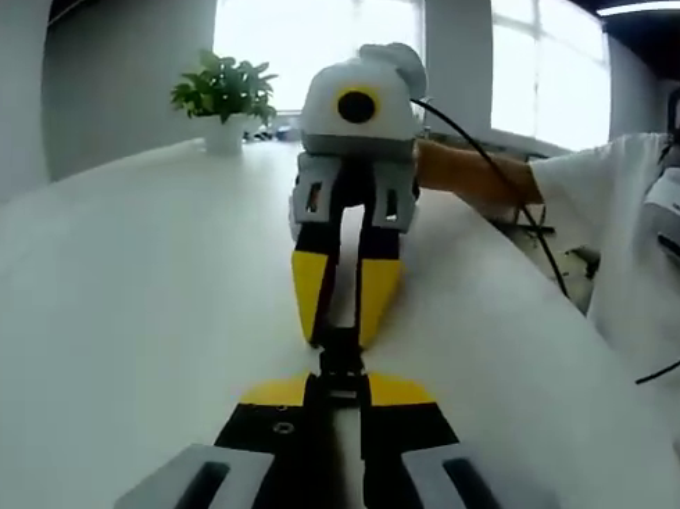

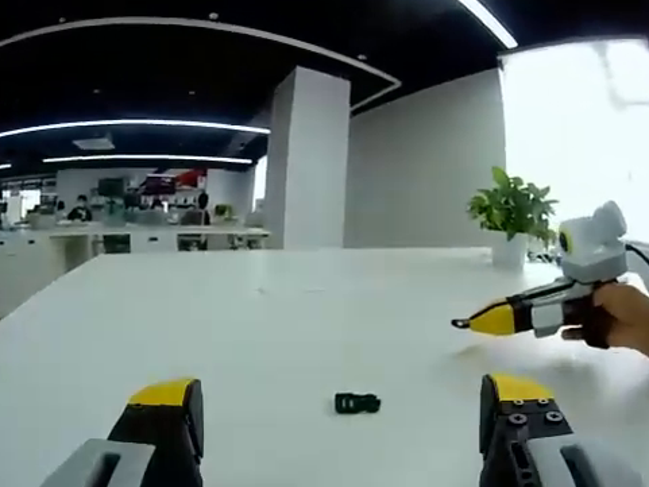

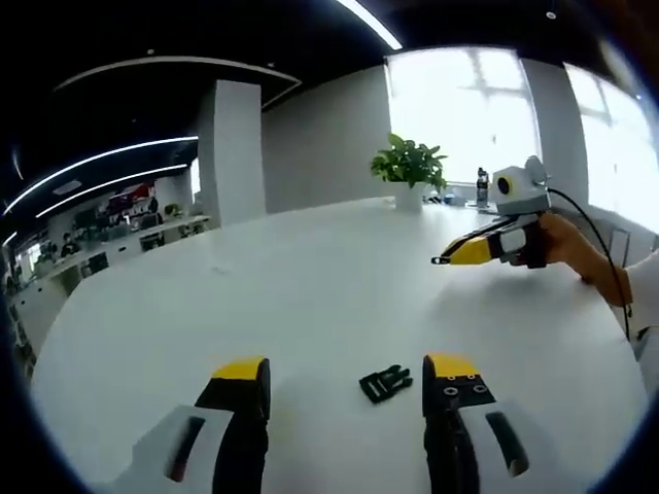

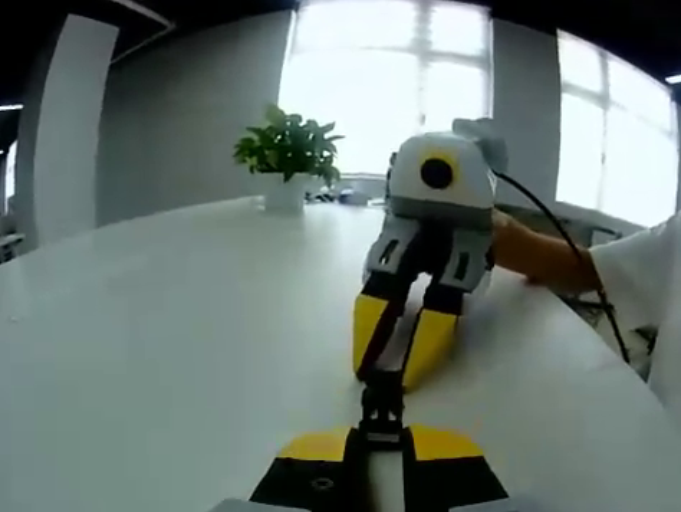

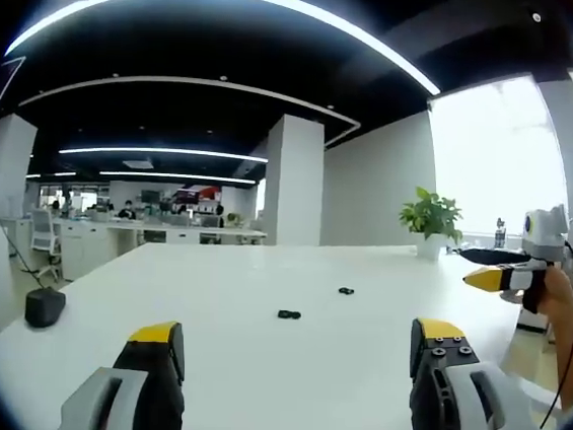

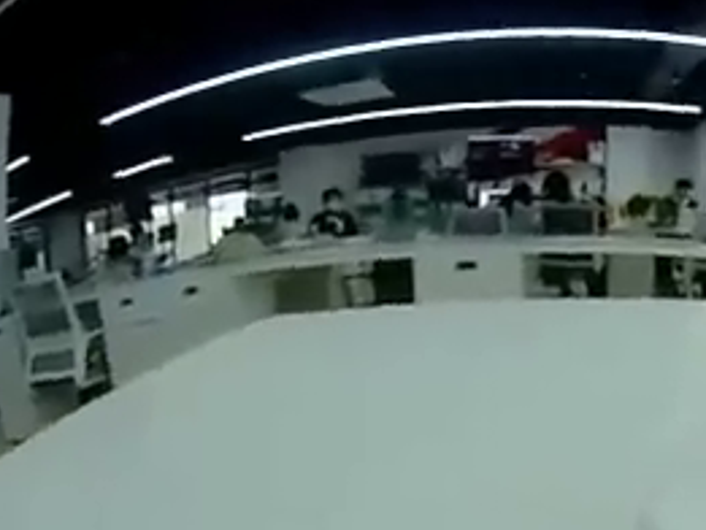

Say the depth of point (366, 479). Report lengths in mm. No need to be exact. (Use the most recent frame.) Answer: 250 millimeters
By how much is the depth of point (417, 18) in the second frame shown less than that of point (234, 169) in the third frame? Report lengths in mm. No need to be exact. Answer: 585 millimeters
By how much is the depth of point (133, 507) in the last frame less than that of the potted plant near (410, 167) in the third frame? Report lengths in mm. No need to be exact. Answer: 616 millimeters
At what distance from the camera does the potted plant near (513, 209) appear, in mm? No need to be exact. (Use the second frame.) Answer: 846 millimeters
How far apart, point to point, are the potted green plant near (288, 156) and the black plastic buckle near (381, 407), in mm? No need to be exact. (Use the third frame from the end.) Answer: 905 millimeters
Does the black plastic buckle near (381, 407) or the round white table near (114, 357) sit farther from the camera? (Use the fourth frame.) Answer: The round white table
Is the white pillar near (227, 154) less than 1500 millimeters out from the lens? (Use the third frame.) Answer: No
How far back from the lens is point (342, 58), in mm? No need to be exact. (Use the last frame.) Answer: 5063 millimeters
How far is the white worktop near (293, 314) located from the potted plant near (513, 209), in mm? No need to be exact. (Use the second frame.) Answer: 877 millimeters
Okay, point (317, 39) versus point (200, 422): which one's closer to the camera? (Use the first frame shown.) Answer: Point (200, 422)
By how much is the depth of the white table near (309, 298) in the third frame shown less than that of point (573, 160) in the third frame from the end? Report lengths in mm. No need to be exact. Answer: 1736 millimeters
